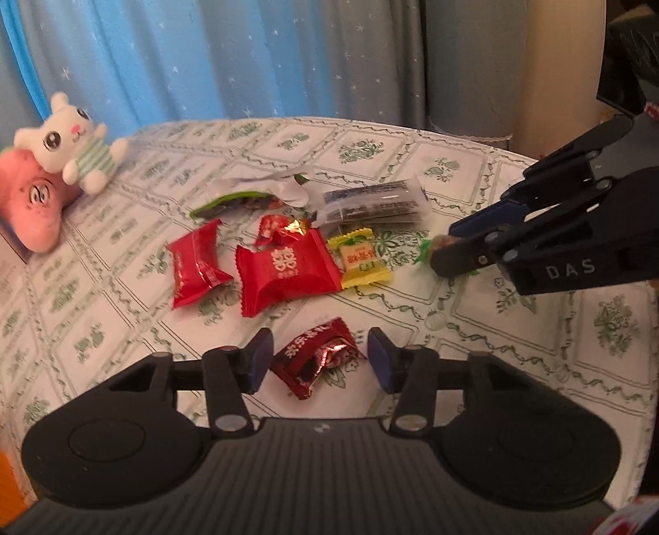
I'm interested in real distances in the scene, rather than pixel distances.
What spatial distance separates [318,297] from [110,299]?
7.48 inches

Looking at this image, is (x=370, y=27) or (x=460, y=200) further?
(x=370, y=27)

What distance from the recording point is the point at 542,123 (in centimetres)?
97.8

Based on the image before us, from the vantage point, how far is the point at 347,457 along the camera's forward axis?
51mm

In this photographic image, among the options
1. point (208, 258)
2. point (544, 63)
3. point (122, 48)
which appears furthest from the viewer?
point (544, 63)

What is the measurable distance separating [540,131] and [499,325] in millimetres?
1352

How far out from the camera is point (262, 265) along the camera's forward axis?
7.26 inches

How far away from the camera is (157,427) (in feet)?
0.174

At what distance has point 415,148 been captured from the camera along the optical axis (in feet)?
0.962

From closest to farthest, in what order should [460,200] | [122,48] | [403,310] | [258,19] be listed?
[403,310], [460,200], [122,48], [258,19]

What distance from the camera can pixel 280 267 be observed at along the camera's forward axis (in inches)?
7.29

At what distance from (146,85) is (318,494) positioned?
0.816 meters

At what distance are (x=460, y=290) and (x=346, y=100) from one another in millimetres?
1027

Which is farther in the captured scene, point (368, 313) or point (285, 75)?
point (285, 75)

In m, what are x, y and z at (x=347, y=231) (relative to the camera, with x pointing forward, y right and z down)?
(0.221, 0.019, -0.020)

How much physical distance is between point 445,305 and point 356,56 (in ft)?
3.347

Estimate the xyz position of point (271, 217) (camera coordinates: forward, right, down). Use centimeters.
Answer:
(23.5, -3.8, -3.3)

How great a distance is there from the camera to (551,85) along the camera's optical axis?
84.9 centimetres

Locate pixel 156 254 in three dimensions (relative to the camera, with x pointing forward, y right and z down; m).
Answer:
(0.255, -0.152, -0.005)

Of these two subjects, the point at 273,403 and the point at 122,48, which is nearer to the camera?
the point at 273,403

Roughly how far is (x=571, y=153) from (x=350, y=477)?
191mm

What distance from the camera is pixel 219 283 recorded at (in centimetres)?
20.6

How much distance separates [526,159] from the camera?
255mm
